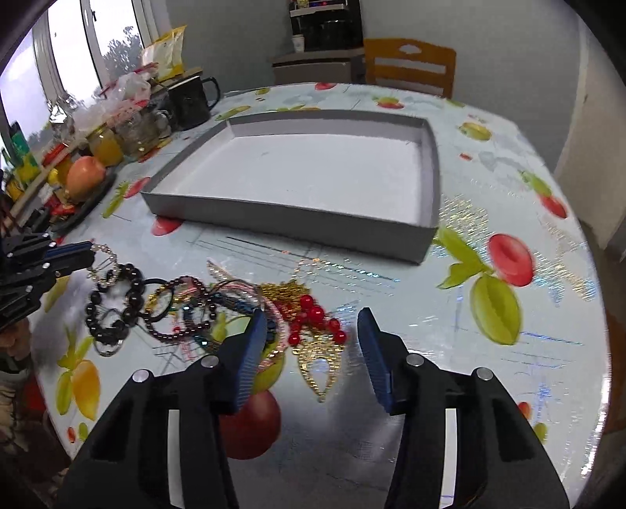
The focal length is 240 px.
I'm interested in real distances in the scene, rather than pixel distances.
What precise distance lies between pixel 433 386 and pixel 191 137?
52.3cm

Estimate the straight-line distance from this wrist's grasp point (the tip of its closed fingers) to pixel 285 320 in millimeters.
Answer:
19

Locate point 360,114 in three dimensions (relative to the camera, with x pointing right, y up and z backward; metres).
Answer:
(0.063, 0.177, -0.257)

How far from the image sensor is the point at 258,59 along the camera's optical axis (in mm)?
1168

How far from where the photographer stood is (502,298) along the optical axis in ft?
0.423

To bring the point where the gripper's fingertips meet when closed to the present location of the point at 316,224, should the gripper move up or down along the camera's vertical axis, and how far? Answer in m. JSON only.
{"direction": "up", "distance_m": 0.058}

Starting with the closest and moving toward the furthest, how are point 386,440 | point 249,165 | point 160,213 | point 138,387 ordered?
point 138,387
point 386,440
point 160,213
point 249,165

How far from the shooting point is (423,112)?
341mm

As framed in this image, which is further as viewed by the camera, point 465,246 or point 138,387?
point 465,246

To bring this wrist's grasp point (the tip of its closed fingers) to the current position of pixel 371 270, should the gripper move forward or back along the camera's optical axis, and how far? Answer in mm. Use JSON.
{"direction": "forward", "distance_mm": 32}

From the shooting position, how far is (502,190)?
0.197m

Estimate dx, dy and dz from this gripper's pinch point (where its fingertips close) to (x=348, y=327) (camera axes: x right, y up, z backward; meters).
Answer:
(0.022, -0.005, -0.010)

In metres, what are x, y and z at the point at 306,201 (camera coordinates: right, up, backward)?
(-0.003, 0.050, -0.212)

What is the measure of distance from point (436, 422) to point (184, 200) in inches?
8.95

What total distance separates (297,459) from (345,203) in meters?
0.191

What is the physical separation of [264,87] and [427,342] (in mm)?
719

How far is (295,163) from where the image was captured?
10.11 inches

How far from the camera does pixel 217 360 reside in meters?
0.077

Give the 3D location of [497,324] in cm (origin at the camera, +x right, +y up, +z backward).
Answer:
(12.5, -4.5, -11.9)

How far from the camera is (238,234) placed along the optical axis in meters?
0.201

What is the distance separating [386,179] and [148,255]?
0.247 metres

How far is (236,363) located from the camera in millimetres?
79

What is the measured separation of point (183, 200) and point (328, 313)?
6.24 inches

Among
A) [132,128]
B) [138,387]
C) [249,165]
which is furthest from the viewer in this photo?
[132,128]

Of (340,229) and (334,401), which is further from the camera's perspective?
(340,229)

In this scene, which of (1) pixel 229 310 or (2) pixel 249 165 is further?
(2) pixel 249 165

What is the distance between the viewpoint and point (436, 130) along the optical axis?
11.48 inches
